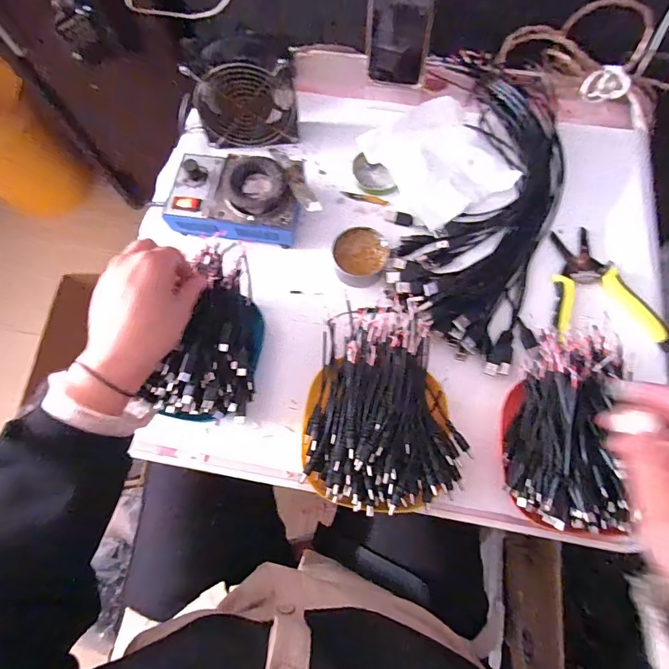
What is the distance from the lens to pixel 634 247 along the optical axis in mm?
472

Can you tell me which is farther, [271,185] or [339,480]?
[271,185]

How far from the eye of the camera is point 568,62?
514mm

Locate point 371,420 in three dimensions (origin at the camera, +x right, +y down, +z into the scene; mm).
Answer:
(33, 76, 360)

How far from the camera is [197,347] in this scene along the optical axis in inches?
14.98

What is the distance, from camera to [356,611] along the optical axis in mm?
316

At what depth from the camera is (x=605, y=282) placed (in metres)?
0.457

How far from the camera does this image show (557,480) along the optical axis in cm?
33.8

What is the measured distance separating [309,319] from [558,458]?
27.4cm

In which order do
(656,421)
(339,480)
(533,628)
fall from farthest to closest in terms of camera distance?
(533,628) → (339,480) → (656,421)

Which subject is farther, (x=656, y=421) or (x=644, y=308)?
(x=644, y=308)

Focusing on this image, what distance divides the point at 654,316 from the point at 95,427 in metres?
0.536

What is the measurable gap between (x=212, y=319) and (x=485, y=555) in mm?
572

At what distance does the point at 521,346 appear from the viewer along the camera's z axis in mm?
433

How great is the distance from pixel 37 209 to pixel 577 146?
144.2 cm

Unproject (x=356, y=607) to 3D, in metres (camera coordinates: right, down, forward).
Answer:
(0.017, 0.213, 0.320)

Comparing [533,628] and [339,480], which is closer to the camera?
[339,480]

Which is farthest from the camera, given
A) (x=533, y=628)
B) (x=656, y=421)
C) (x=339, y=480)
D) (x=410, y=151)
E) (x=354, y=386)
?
(x=533, y=628)

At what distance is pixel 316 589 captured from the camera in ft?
1.106

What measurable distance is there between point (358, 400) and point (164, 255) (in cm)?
21.0

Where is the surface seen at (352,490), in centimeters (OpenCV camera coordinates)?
(1.6, 13.2, 34.7)

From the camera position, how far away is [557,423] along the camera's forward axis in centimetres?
35.6

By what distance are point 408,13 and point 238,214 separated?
32.1cm
